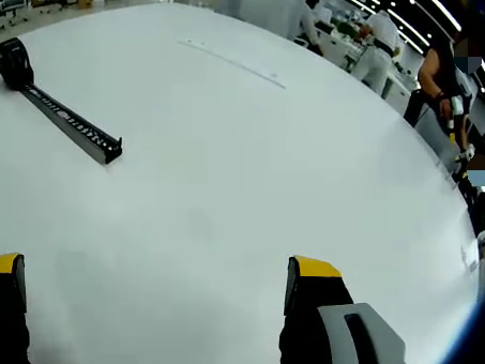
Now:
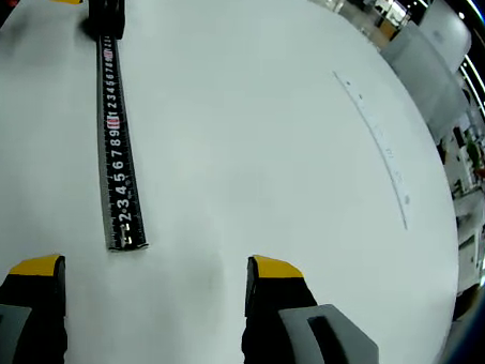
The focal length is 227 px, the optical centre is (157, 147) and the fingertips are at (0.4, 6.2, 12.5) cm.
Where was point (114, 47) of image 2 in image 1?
[34, 89]
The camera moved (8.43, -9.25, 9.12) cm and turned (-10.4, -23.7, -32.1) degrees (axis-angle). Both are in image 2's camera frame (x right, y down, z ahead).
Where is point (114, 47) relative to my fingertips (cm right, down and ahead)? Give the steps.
In image 1: (34, 89)
Lens distortion: too large to triangulate
Estimated depth ≈ 24.4 cm
Right of the camera ≈ -5.1 cm
Down from the camera ≈ -11.7 cm
Offset = (right, down, depth) − fingertips = (-5.1, -11.7, 24.4) − (0.4, 6.2, 12.5) = (-5.5, -17.9, 11.9) cm
Between the fingers? no
